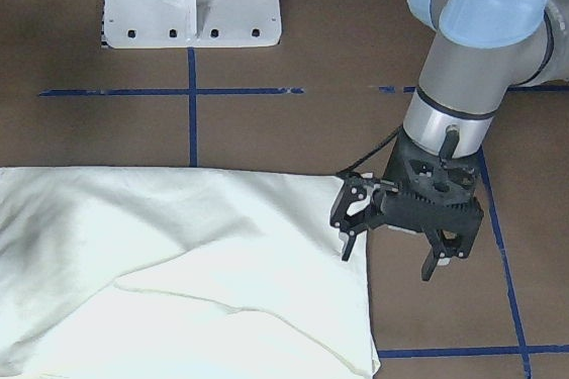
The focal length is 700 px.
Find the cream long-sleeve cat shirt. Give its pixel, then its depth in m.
(124, 298), 0.831 m
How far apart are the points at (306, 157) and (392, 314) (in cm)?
25.1
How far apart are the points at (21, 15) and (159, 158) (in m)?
0.327
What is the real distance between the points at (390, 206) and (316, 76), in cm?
37.9
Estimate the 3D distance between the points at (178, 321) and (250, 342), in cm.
9.0
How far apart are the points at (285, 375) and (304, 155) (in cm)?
31.8
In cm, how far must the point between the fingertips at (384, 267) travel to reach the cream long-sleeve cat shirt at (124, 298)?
30.6
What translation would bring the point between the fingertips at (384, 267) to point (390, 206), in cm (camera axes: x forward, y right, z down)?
-6.7, -0.7, -6.2
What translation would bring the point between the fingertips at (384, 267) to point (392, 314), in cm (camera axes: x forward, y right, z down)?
9.4, 2.9, 5.9
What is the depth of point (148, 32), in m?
1.020
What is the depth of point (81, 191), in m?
0.890
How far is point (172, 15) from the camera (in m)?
1.039
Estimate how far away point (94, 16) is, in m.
1.043
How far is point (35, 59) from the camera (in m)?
1.013
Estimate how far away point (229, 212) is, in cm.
90.2
